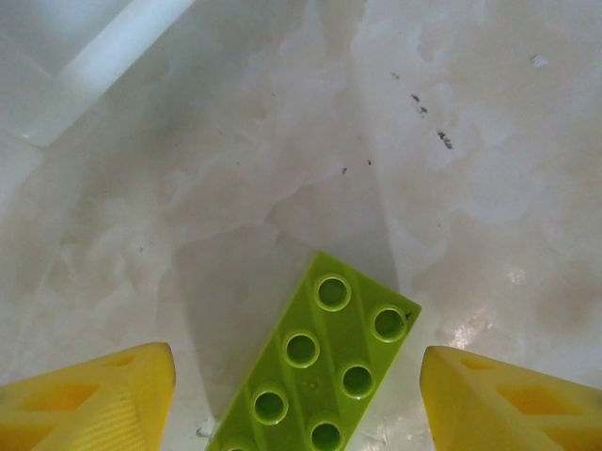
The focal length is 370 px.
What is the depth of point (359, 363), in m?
0.092
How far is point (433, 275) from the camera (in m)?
0.116
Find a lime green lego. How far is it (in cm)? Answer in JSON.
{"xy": [308, 390], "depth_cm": 9.3}
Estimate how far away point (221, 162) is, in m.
0.115
